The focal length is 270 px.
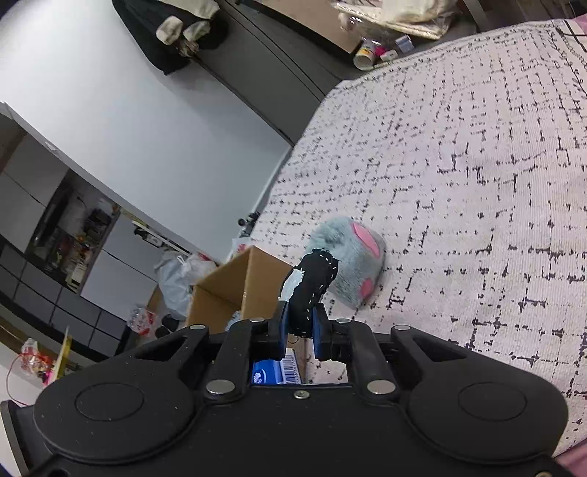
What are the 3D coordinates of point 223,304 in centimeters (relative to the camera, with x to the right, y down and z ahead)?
(-12.4, 9.9, 41.4)

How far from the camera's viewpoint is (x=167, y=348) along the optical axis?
76 millimetres

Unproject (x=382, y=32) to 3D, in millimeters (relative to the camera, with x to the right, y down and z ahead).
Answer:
(238, -618, 609)

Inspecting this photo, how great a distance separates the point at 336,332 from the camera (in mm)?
101

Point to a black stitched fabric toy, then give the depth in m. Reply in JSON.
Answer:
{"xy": [309, 284], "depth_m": 0.133}

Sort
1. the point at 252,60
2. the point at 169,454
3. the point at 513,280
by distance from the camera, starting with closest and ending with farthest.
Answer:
1. the point at 169,454
2. the point at 513,280
3. the point at 252,60

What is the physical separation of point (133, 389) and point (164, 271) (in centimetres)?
160.5

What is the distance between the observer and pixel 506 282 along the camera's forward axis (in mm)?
170

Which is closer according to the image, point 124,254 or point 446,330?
point 446,330

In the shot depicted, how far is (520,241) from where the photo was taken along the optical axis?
6.81 inches

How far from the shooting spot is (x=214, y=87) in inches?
53.64

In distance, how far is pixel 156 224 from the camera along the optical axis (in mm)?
1258

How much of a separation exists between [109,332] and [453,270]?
10.180 feet

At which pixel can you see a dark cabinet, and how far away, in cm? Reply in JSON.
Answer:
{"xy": [275, 62], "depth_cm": 115.8}

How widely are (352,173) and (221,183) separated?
1170 millimetres

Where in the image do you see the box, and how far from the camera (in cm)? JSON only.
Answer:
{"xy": [227, 290], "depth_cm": 39.7}

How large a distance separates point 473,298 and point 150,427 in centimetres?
22.5

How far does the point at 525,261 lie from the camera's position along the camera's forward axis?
164 millimetres

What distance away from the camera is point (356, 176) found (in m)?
0.394

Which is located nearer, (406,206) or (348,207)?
(406,206)
